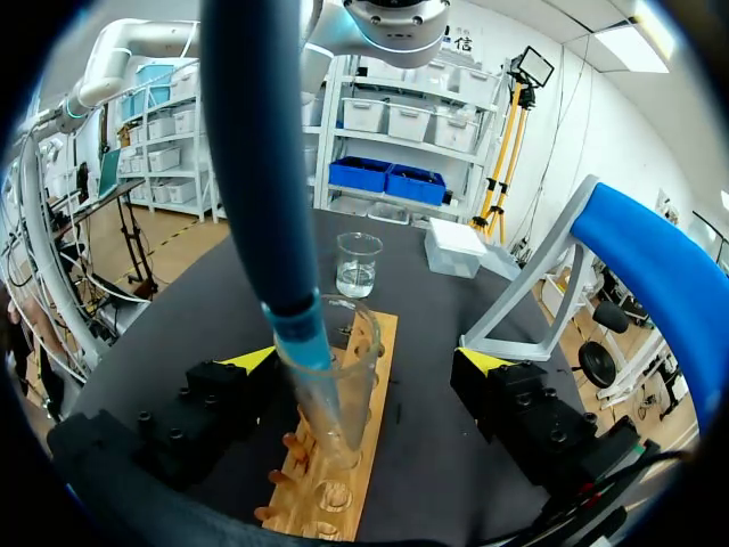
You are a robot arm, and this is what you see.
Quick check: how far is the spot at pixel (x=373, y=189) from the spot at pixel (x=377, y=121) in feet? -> 1.6 ft.
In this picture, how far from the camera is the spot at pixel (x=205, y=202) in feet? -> 6.9 ft.
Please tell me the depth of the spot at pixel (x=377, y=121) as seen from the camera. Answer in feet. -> 4.7 ft.
